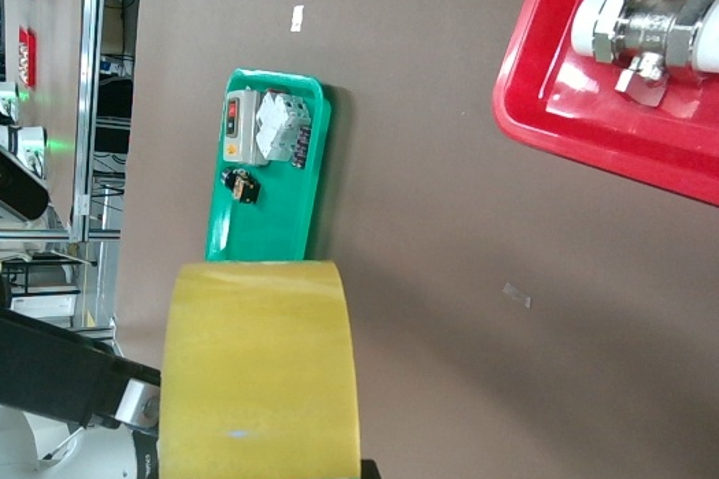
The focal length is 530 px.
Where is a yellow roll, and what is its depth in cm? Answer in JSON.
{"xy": [258, 408], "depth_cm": 13.2}
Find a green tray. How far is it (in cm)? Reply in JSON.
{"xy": [267, 230], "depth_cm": 76.9}
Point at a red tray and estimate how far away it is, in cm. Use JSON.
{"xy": [556, 104], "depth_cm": 39.8}
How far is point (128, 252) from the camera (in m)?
1.373
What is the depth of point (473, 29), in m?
0.465
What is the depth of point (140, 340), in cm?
132.4
